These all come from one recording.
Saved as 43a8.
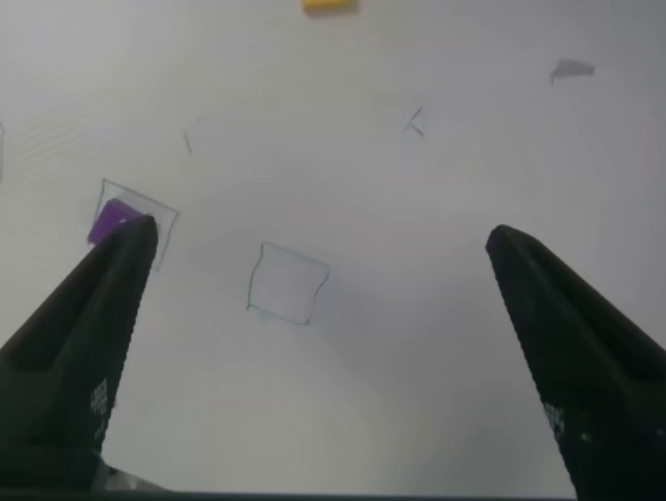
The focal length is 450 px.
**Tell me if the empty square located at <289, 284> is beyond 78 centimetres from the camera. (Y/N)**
N

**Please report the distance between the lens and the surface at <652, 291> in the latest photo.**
Around 36.2 centimetres.

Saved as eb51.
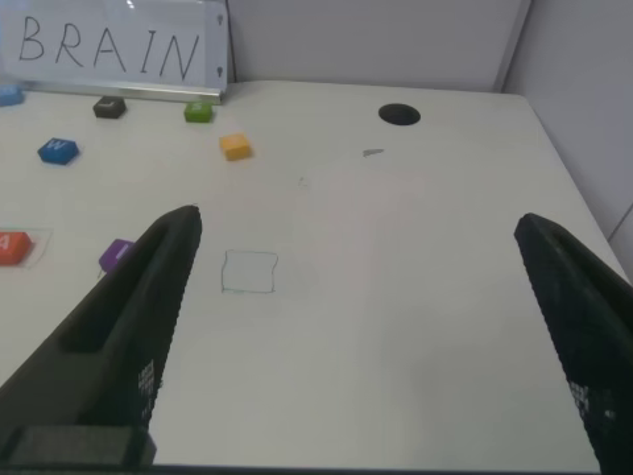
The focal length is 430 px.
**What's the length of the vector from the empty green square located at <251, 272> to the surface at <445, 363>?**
Estimated: 18.7 centimetres.

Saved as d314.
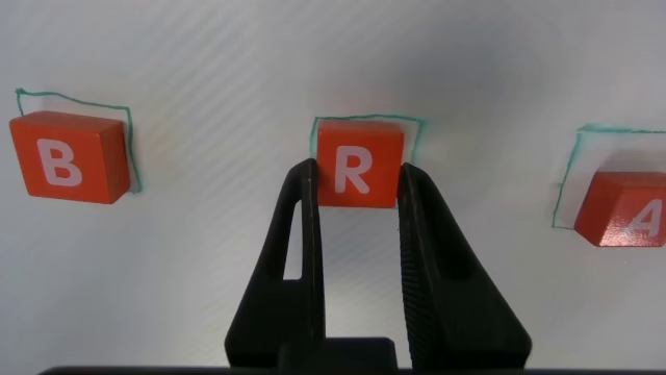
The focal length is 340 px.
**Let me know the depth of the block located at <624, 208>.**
The camera is 13.3 centimetres from the block located at <624, 208>.

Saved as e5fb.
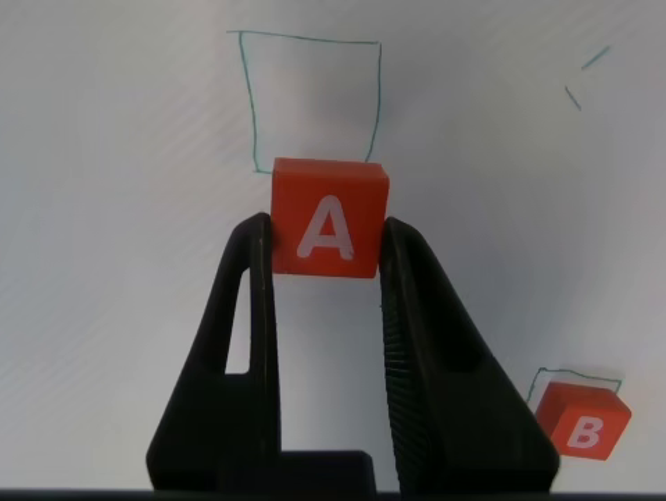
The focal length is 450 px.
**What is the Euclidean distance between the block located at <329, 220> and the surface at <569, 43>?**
About 11.1 centimetres, straight-line.

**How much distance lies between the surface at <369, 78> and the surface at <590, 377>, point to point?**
~16.8 centimetres

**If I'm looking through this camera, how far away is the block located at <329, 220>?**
It's about 11.6 centimetres away.

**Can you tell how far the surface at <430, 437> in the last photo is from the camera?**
Maybe 7.1 centimetres.

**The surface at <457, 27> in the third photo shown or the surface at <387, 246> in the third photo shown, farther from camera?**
The surface at <387, 246> in the third photo shown is further away.

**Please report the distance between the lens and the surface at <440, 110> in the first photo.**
It's about 30.2 centimetres away.

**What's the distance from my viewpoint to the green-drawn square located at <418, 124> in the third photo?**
The camera is 13.1 centimetres from the green-drawn square located at <418, 124> in the third photo.

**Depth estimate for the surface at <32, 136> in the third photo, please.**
About 11.4 centimetres from the camera.

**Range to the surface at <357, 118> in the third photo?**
Around 12.9 centimetres.

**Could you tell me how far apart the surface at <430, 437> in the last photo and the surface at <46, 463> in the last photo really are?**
They're about 23.3 centimetres apart.

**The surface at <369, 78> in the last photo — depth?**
I'd say 15.8 centimetres.

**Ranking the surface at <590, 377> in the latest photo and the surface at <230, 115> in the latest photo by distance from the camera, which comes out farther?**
Probably the surface at <590, 377> in the latest photo.

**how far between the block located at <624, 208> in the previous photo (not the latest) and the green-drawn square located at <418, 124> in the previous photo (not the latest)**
It comes to 9.0 centimetres.

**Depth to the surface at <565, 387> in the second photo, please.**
Its depth is about 32.2 centimetres.

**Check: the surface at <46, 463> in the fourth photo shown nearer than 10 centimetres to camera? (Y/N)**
N

